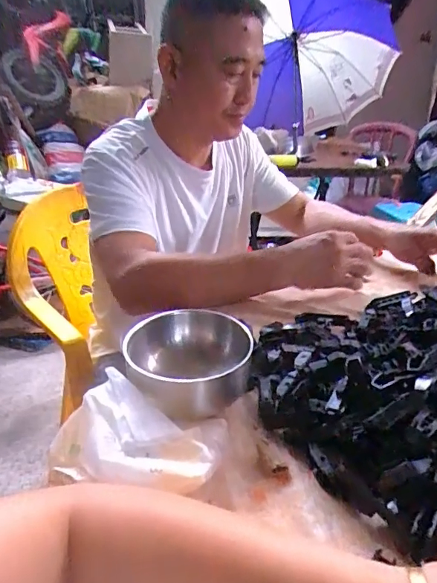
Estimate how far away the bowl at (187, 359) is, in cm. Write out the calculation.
Edges: (121, 348), (253, 348)
True span ≈ 13.5 cm
Span in pixels = 253 − 121 = 132 px
Focal length ≈ 440 px
Distance from the camera = focal length × true span ÷ span in pixels = 440 × 13.5 ÷ 132 = 45.0 cm
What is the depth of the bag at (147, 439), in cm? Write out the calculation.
Edges: (52, 441), (226, 440)
True span ≈ 14.7 cm
Span in pixels = √((226 − 52)² + (441 − 440)²) = 174 px
Distance from the camera = focal length × true span ÷ span in pixels = 440 × 14.7 ÷ 174 = 37.2 cm
